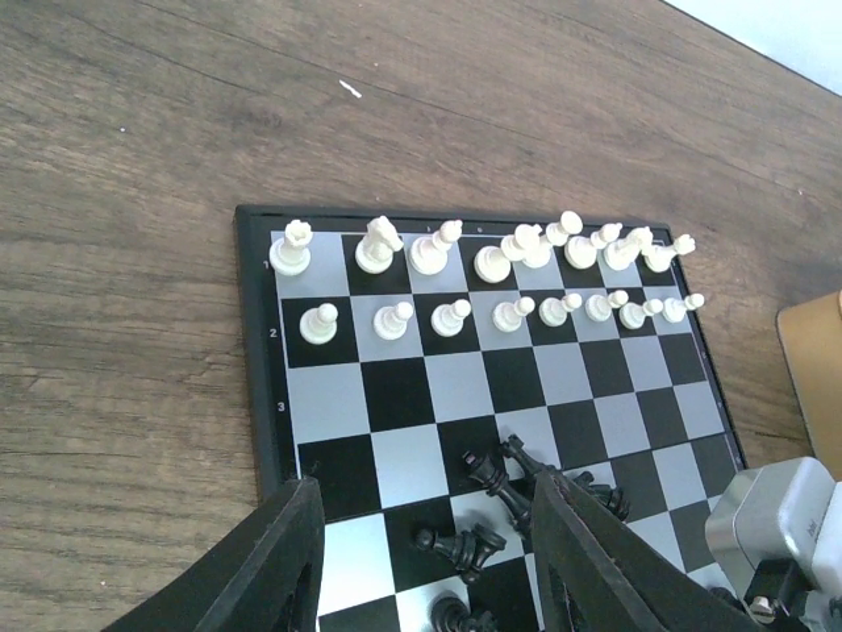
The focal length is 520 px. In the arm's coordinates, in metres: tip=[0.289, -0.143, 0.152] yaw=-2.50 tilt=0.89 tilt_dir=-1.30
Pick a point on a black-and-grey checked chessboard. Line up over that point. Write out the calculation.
Black-and-grey checked chessboard: pixel (363, 414)
Going straight down, the gripper lands at: (295, 517)
Error right in the picture ≈ 0.023 m
Error up in the picture ≈ 0.042 m
Picture right, in the arm's axes = (cos(yaw), sin(yaw)) = (cos(-2.50), sin(-2.50)) = (-0.801, -0.598)
Picture up, in the arm's axes = (-sin(yaw), cos(yaw)) = (0.598, -0.801)
Move = error right · picture right + error up · picture up = 0.023 · (-0.801, -0.598) + 0.042 · (0.598, -0.801) = (0.007, -0.047) m
Goal = tip + move = (0.289, -0.143) + (0.007, -0.047) = (0.296, -0.190) m
Length of the move = √(0.007² + (-0.047)²) = 0.048 m
Already lined up (within 0.02 m)? 0.048 ≥ 0.02, so no
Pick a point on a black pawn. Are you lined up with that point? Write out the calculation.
Black pawn: pixel (483, 470)
Going straight down, the gripper lands at: (295, 517)
Error right in the picture ≈ 0.075 m
Error up in the picture ≈ 0.019 m
Picture right, in the arm's axes = (cos(yaw), sin(yaw)) = (cos(-2.50), sin(-2.50)) = (-0.801, -0.598)
Picture up, in the arm's axes = (-sin(yaw), cos(yaw)) = (0.598, -0.801)
Move = error right · picture right + error up · picture up = 0.075 · (-0.801, -0.598) + 0.019 · (0.598, -0.801) = (-0.049, -0.060) m
Goal = tip + move = (0.289, -0.143) + (-0.049, -0.060) = (0.240, -0.203) m
Length of the move = √((-0.049)² + (-0.060)²) = 0.077 m
Lined up (within 0.02 m)? 0.077 ≥ 0.02, so no
